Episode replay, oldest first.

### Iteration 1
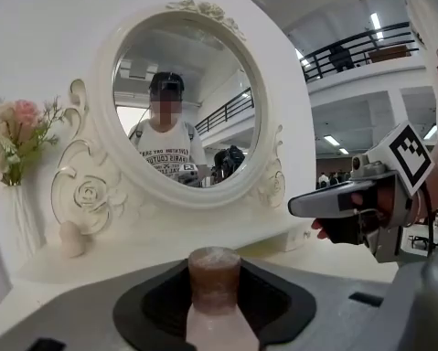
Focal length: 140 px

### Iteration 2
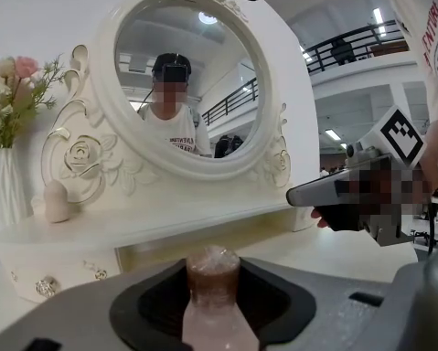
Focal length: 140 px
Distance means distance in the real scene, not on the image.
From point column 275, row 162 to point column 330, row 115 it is 3.97m.
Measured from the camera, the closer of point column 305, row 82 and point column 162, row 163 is point column 162, row 163.
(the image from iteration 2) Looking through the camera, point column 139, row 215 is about 0.22m away.
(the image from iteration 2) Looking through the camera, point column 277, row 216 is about 0.37m away.
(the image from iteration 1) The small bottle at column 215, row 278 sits 0.07m from the camera.
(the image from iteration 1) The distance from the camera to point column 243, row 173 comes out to 0.41m.
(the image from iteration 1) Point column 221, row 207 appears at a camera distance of 0.36m.
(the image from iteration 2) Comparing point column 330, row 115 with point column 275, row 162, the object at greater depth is point column 330, row 115.
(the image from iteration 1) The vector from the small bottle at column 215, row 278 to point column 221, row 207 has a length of 0.29m.
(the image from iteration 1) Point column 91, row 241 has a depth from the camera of 0.19m.
